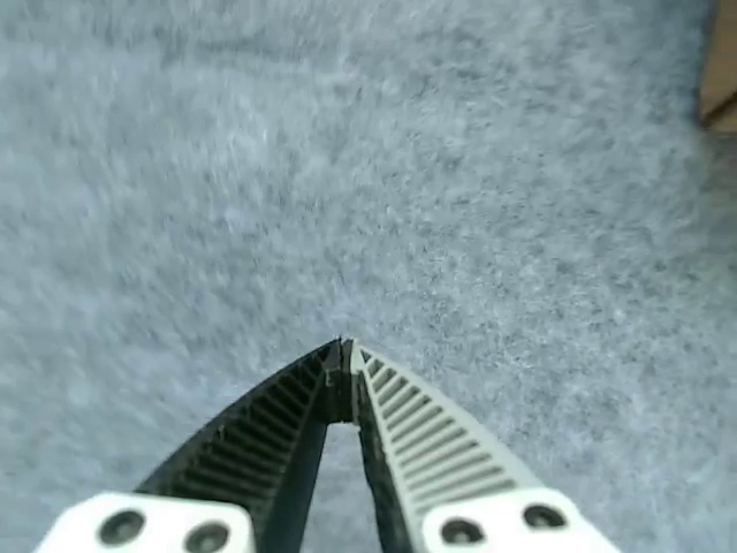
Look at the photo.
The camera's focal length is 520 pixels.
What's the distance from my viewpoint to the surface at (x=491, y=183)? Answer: Estimated at 0.143 m.
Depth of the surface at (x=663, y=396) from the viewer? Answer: About 0.136 m.
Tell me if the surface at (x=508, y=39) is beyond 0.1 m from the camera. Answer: Yes
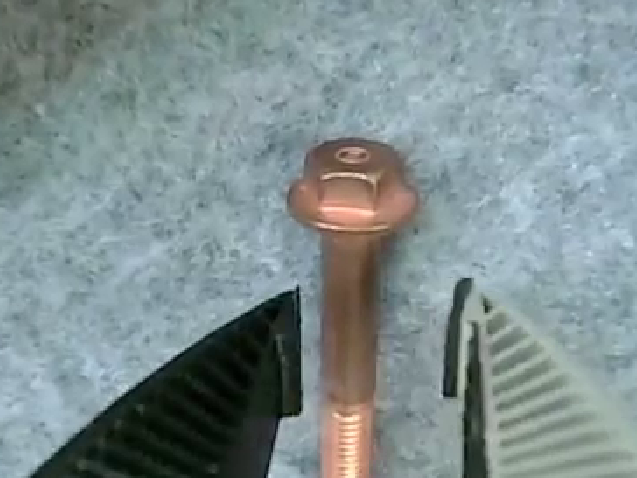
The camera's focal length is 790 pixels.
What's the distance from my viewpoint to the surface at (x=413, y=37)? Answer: Estimated at 0.113 m.
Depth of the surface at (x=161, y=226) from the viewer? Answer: About 0.129 m.
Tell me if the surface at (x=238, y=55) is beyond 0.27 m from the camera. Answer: No
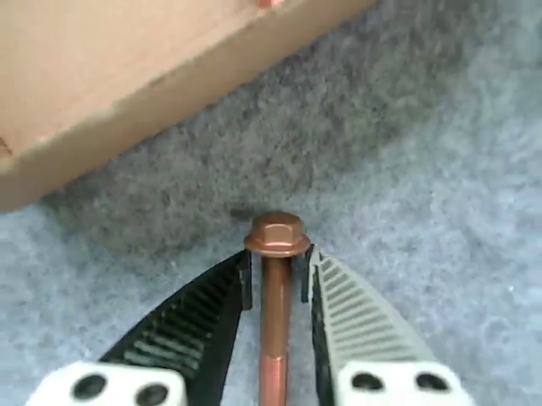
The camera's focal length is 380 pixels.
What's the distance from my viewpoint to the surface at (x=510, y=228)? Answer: Estimated at 0.116 m.
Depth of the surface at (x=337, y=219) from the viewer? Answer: About 0.118 m.
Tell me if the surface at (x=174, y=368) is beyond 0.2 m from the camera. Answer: No
